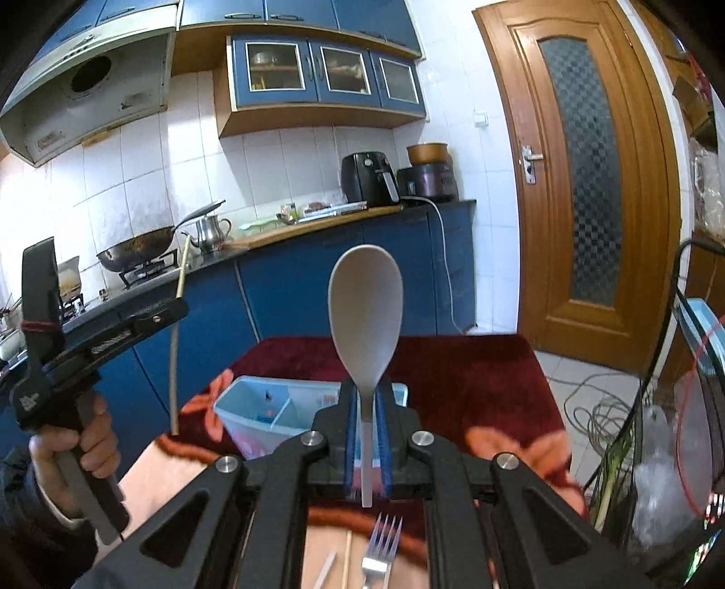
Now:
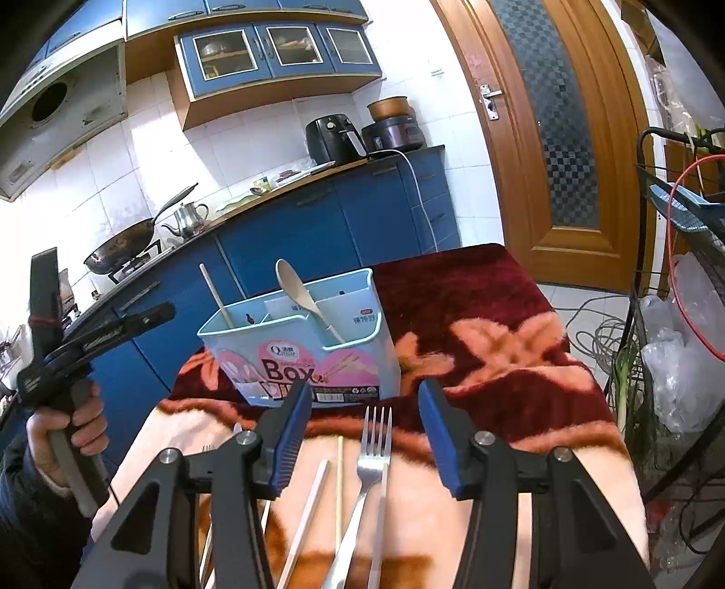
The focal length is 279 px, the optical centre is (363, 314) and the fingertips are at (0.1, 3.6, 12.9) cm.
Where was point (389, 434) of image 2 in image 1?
[396, 540]
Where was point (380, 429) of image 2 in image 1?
[389, 534]
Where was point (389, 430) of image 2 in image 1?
[397, 536]
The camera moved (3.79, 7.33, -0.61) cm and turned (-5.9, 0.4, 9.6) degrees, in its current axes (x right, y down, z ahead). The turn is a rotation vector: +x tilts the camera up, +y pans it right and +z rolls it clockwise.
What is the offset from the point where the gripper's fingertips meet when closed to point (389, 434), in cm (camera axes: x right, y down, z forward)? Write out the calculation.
Match in image 1: (396, 540)
Lens distortion: too large to triangulate
Estimated depth ≈ 20.7 cm
Right of the camera ≈ 2.0 cm
Down from the camera ≈ 9.6 cm
Offset = (right, down, depth) - fingertips = (2.0, 9.6, 20.7) - (0.1, 3.6, 12.9) = (1.9, 6.0, 7.8) cm
Between the fingers? no
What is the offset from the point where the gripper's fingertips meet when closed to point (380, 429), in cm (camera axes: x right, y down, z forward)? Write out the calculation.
Match in image 1: (389, 534)
Lens distortion: too large to triangulate
Estimated depth ≈ 21.5 cm
Right of the camera ≈ 1.4 cm
Down from the camera ≈ 9.4 cm
Offset = (right, down, depth) - fingertips = (1.4, 9.4, 21.5) - (0.1, 3.6, 12.9) = (1.3, 5.8, 8.6) cm
Between the fingers? no
